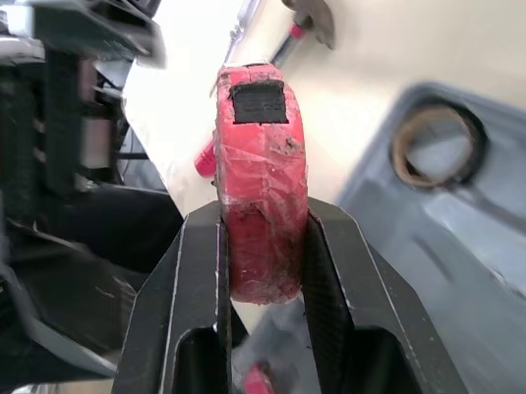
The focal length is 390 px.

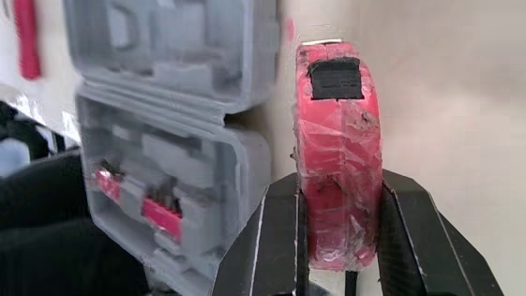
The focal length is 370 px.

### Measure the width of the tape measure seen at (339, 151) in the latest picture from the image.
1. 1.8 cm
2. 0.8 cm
1. 1.8 cm

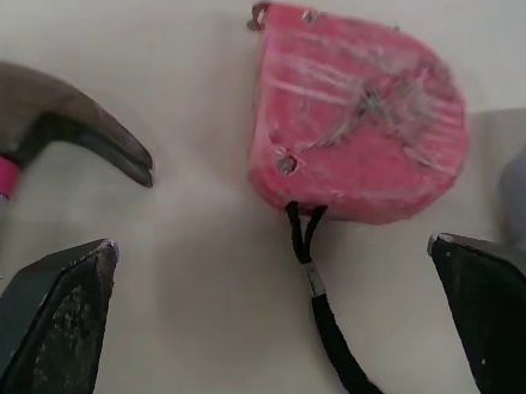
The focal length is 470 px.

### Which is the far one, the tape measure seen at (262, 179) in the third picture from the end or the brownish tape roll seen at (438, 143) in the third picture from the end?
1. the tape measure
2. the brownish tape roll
2. the brownish tape roll

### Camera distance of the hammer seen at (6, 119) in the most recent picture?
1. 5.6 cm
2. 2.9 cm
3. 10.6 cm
3. 10.6 cm

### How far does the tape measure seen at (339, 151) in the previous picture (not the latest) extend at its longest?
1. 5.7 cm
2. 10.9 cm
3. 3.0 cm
1. 5.7 cm

